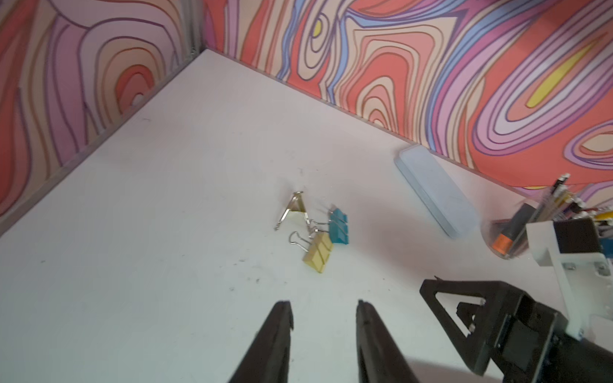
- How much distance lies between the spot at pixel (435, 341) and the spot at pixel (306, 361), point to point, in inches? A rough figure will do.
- 8 inches
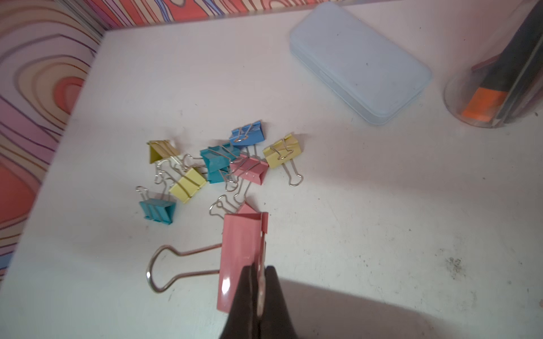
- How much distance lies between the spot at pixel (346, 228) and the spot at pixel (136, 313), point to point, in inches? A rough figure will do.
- 13 inches
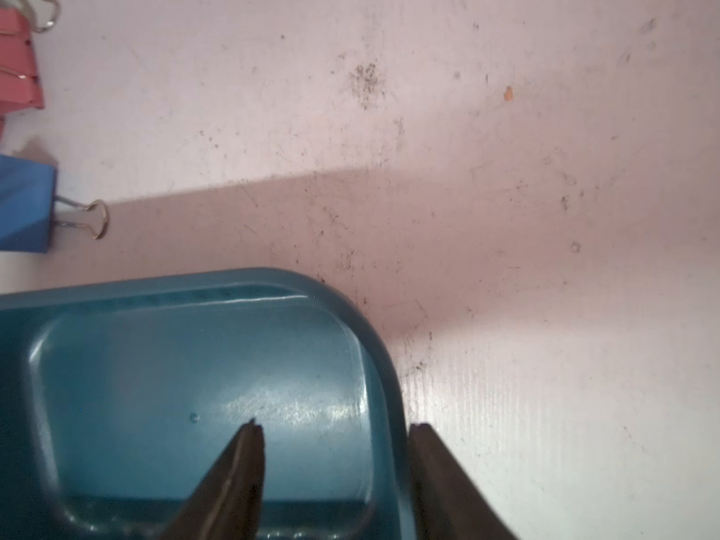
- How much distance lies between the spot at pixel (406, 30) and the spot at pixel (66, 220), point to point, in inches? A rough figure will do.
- 9 inches
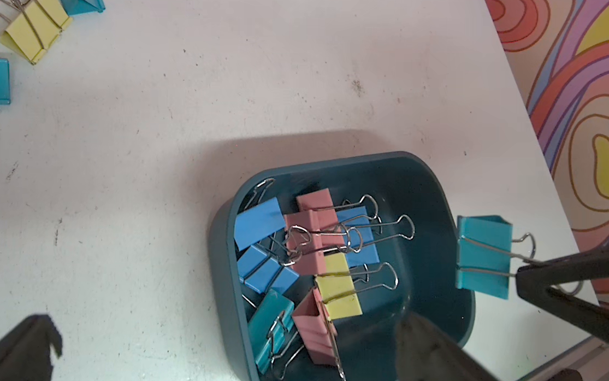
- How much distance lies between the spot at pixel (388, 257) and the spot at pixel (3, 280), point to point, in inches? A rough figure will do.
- 14 inches
